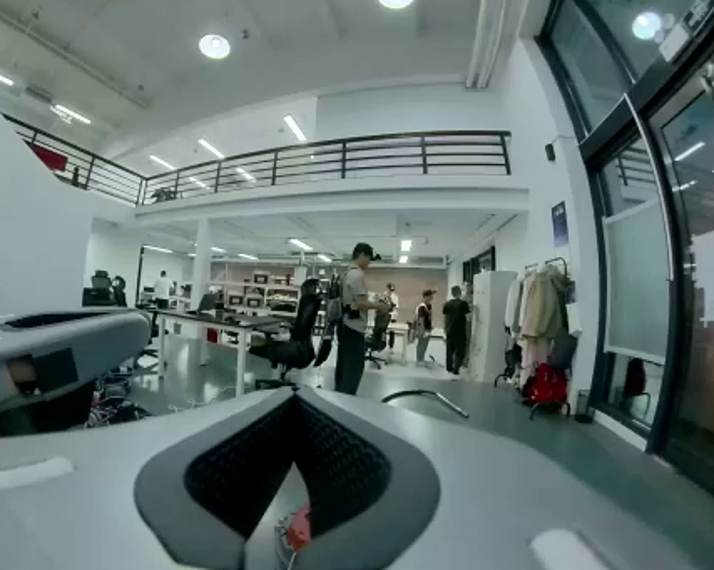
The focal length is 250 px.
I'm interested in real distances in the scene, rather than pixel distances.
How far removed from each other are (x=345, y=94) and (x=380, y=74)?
679mm

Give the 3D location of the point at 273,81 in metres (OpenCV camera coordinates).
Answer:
(-1.381, -3.774, 3.617)

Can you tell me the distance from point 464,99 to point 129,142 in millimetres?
7878

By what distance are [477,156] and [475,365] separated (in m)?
3.060

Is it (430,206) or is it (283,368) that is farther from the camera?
(430,206)

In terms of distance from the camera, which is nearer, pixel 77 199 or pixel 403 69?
pixel 77 199

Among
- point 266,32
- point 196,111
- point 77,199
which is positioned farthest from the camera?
point 196,111

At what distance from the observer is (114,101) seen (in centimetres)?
329.2

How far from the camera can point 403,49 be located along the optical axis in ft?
10.509

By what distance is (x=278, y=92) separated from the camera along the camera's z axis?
3656 millimetres

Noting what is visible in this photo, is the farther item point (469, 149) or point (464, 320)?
point (464, 320)

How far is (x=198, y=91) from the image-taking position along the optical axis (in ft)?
12.494

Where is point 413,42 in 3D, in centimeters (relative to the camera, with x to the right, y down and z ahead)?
(114.6, -390.3, 314.9)

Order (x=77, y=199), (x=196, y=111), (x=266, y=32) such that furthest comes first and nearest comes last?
1. (x=196, y=111)
2. (x=266, y=32)
3. (x=77, y=199)

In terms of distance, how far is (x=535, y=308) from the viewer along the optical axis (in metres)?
2.170

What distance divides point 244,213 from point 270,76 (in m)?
2.805

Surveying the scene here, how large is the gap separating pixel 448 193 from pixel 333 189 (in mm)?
1535

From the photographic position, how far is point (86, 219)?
89.36 inches

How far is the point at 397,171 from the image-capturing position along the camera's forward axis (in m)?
3.483

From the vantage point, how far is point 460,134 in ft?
10.746

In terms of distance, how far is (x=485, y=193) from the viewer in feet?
10.186

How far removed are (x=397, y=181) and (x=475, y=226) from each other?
2028mm

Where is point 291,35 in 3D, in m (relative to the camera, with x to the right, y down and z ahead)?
(-0.890, -4.247, 3.041)
